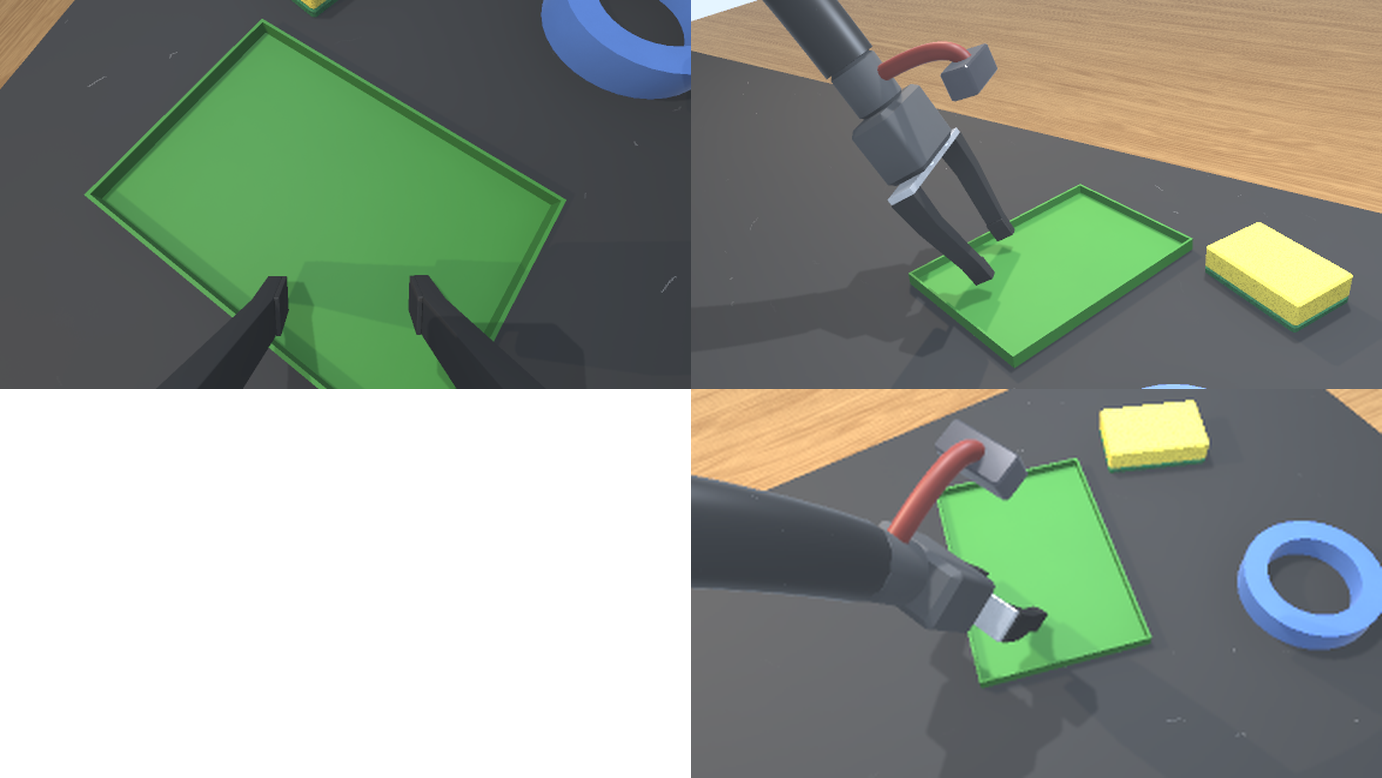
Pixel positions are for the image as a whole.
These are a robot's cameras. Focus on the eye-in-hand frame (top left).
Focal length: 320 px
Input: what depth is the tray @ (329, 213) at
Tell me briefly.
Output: 17.3 centimeters or so.
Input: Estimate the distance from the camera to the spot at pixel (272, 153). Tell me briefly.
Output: 18.3 centimeters, roughly.
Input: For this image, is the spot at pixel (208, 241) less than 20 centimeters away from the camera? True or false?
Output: True
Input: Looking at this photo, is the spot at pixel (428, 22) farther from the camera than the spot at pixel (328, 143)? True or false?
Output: True
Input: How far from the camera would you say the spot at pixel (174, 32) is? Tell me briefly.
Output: Depth: 21.2 centimeters.
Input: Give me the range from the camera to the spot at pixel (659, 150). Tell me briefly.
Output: Its depth is about 18.7 centimeters.
